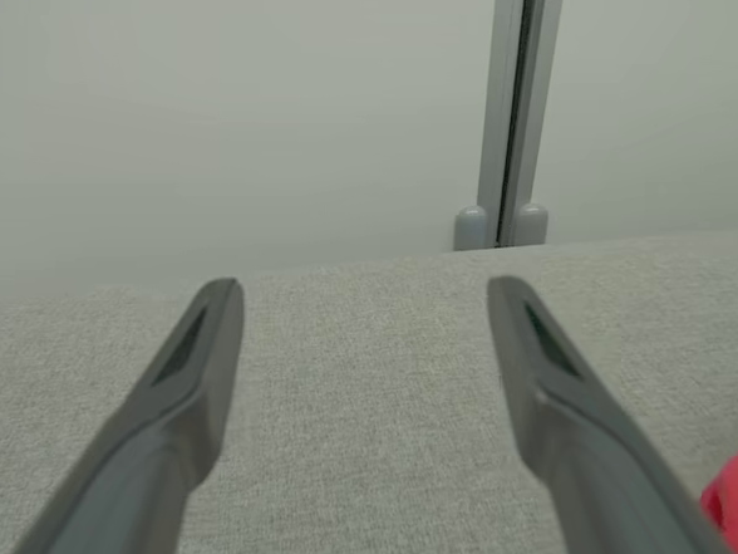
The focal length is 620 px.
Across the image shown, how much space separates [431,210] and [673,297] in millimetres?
405

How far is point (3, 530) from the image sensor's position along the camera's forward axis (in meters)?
0.218

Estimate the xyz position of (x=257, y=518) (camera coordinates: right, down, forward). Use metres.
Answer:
(-0.039, 0.085, 0.219)

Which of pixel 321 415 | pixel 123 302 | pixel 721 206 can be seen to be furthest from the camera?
pixel 721 206

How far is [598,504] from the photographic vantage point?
6.9cm

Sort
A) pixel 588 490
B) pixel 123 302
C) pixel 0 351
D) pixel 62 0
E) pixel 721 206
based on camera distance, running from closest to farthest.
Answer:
pixel 588 490 < pixel 0 351 < pixel 123 302 < pixel 62 0 < pixel 721 206

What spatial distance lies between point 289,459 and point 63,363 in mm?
136

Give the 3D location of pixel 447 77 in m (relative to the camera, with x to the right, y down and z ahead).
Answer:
(0.083, -0.210, 0.637)

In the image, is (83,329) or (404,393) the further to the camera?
(83,329)

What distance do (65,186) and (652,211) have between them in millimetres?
681

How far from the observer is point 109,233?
0.681m

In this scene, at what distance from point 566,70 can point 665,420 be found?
494 mm

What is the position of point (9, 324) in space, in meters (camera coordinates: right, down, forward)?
(-0.198, 0.026, 0.342)

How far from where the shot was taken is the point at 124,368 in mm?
296

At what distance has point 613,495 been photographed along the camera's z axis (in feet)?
0.223

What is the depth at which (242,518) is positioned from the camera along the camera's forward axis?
219mm

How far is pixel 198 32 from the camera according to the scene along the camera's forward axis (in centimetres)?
58.1

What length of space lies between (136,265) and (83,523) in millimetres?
683

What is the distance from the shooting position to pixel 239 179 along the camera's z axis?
666 mm

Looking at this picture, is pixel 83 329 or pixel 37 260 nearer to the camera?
pixel 83 329

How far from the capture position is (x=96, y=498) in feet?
0.217

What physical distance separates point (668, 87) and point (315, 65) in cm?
39.2

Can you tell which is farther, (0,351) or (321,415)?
(0,351)
